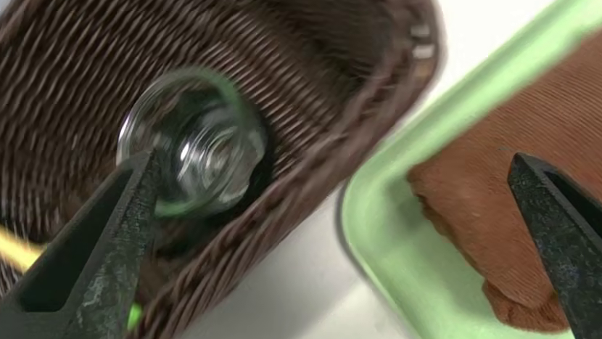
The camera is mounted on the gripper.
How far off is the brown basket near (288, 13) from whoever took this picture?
About 27.6 centimeters
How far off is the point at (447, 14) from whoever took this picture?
About 25.4 centimeters
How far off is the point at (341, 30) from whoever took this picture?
About 22.8 centimeters
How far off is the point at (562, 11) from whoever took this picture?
About 22.3 centimeters
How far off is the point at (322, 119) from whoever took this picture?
About 25.8 centimeters
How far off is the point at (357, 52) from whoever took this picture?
About 23.1 centimeters
